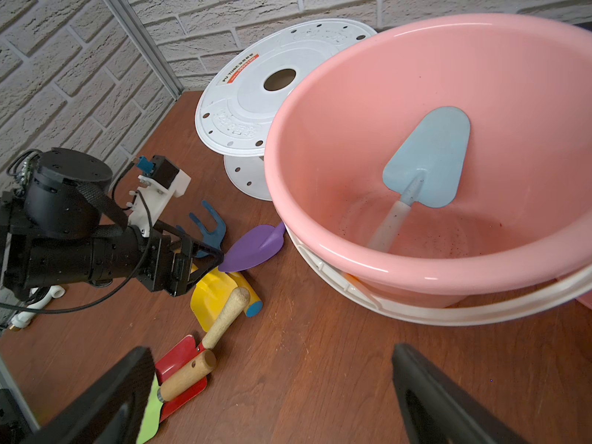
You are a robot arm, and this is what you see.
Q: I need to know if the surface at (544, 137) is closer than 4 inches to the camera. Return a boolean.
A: false
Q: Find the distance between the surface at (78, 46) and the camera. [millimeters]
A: ~538 millimeters
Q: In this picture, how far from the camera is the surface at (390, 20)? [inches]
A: ~16.7 inches
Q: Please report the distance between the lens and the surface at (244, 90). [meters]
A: ~0.409 meters
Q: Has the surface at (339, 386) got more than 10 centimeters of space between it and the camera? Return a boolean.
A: true
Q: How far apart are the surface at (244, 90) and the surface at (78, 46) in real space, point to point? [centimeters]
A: ~48.3 centimeters
